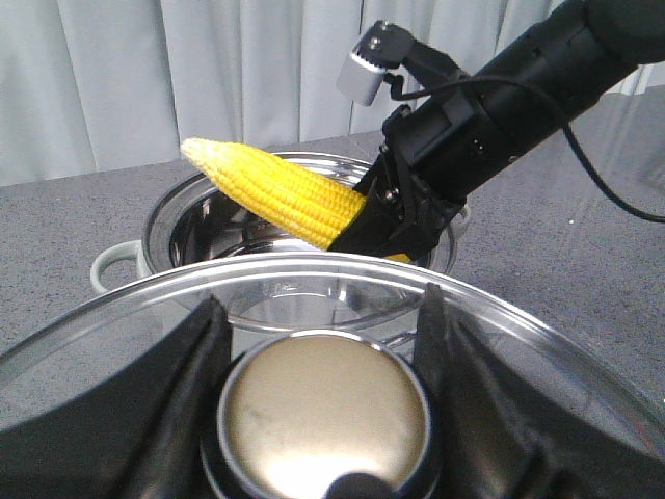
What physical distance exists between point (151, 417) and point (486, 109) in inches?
10.19

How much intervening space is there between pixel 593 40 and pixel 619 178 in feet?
1.992

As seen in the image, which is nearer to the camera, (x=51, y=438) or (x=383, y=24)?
(x=51, y=438)

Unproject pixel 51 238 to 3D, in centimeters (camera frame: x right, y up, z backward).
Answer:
(-32.1, -1.4, -58.5)

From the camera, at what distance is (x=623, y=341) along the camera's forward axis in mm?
495

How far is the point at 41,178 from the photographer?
69.0cm

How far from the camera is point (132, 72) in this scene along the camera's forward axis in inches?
25.98

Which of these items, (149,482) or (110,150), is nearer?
(149,482)

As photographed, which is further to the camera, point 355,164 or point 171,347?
point 355,164

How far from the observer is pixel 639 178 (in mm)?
784

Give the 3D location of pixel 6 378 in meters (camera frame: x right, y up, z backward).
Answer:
(-0.090, -0.042, -0.141)

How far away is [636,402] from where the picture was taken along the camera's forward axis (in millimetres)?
144

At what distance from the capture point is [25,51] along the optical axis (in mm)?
595

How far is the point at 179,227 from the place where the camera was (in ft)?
1.334

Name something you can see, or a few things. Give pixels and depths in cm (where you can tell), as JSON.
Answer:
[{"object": "glass lid", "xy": [539, 343]}, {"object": "yellow corn", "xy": [277, 192], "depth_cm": 35.9}]

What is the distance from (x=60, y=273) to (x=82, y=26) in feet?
0.956

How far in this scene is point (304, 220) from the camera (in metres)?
0.356

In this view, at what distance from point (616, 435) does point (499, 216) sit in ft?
1.819
